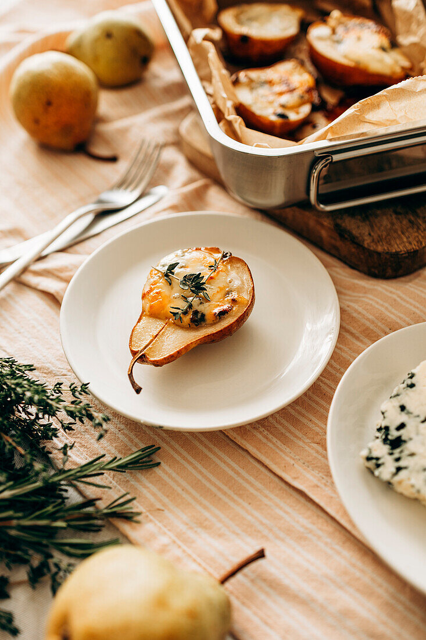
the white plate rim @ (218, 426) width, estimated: 0.184m
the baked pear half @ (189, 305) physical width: 0.065m
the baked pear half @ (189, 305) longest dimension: 0.105m
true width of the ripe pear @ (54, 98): 0.078m
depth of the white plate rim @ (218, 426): 0.456m
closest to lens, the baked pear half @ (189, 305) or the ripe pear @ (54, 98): the baked pear half
